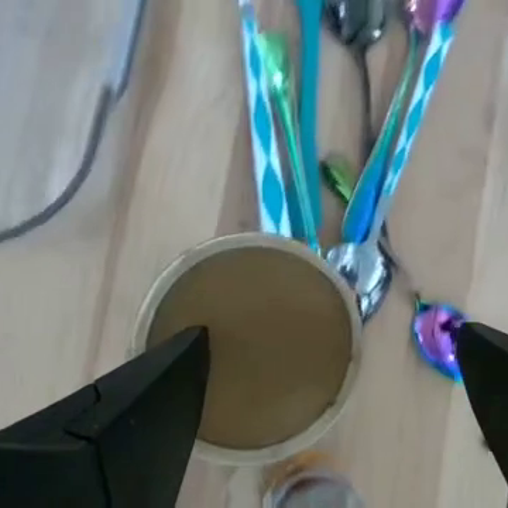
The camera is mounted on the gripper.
(1) Distance, please: fingertips to the tan-lidded jar at column 253, row 346.
Solution: 2.2 cm
